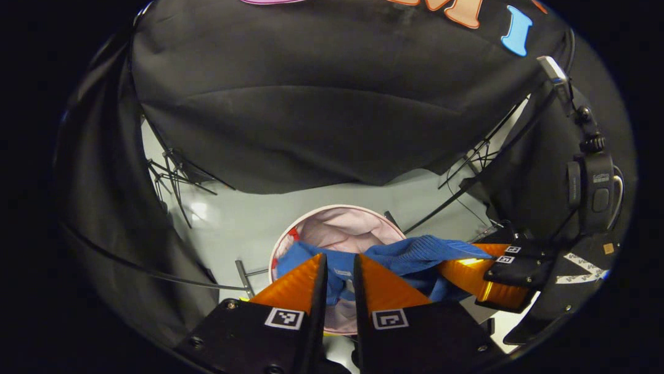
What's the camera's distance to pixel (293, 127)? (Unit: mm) ~557 mm
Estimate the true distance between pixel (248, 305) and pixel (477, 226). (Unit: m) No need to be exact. ~1.48 m
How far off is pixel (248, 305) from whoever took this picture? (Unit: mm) ~72 mm
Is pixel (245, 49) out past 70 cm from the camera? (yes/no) No
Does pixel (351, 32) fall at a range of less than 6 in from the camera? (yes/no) No
